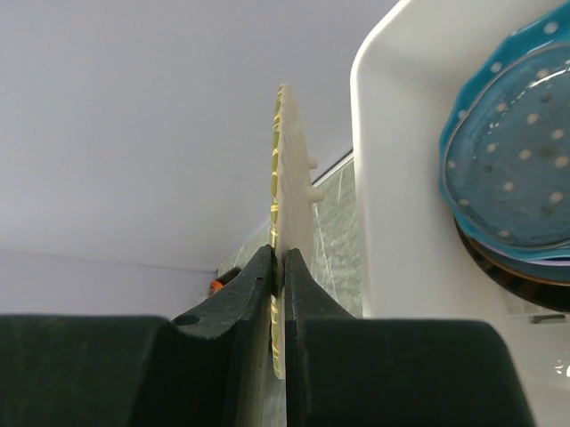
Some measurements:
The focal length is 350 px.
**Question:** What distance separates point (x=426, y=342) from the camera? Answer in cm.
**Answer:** Estimated at 3 centimeters.

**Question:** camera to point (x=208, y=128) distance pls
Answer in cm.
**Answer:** That's 55 centimeters.

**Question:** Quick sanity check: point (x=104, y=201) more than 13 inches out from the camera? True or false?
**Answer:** true

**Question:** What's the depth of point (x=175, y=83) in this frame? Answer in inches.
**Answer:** 19 inches, roughly.

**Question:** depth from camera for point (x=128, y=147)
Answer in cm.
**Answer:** Around 58 centimeters.

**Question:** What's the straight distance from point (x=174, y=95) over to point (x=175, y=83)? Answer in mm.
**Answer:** My estimate is 24 millimeters.

